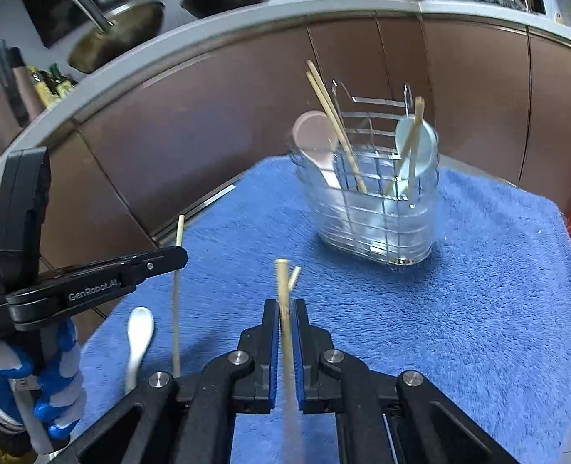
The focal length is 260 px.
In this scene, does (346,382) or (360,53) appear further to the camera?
(360,53)

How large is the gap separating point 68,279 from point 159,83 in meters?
0.450

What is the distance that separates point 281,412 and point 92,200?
514 millimetres

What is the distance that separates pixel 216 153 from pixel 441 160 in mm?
1044

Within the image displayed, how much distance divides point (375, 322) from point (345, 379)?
0.555 feet

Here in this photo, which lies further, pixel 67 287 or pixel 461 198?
pixel 461 198

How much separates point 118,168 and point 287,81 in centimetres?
42.7

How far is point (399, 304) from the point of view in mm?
223

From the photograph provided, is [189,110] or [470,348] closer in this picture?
[470,348]

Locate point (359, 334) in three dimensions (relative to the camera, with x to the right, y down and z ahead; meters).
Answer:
(0.069, 0.094, 0.215)

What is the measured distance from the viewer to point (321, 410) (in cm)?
6.6

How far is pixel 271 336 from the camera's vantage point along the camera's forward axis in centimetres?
9.3

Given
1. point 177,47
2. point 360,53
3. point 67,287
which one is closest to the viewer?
point 67,287

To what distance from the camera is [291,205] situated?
38.6 centimetres

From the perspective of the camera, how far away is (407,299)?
0.735 feet

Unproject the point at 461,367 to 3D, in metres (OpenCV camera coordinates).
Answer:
(0.151, 0.113, 0.156)

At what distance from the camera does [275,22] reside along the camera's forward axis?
0.443 metres

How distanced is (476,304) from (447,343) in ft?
0.172

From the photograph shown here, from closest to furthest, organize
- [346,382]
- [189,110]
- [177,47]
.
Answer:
1. [346,382]
2. [177,47]
3. [189,110]

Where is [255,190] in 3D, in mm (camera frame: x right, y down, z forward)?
(-54, -74, 453)

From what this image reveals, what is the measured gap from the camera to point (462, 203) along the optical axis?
0.284 m

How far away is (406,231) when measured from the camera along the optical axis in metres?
0.215

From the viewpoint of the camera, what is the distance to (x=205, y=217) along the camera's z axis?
439mm
